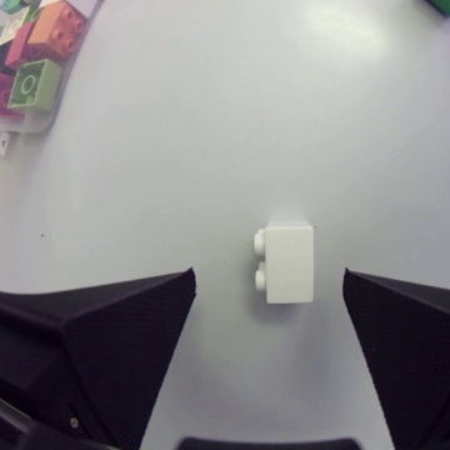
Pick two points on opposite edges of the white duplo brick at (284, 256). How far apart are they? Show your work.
Real size ≈ 3.3 cm
Edge pixels: (284, 221), (284, 303)
Size in pixels = 303 − 221 = 82 px
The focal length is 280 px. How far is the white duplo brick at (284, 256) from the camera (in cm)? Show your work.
Depth = focal length × real size ÷ size in pixels = 280 × 3.3 ÷ 82 = 11.3 cm
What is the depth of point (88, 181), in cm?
14.6
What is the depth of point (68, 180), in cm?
14.7
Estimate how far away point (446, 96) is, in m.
0.133
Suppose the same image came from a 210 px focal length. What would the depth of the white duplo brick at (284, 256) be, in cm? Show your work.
Depth = focal length × real size ÷ size in pixels = 210 × 3.3 ÷ 82 = 8.5 cm
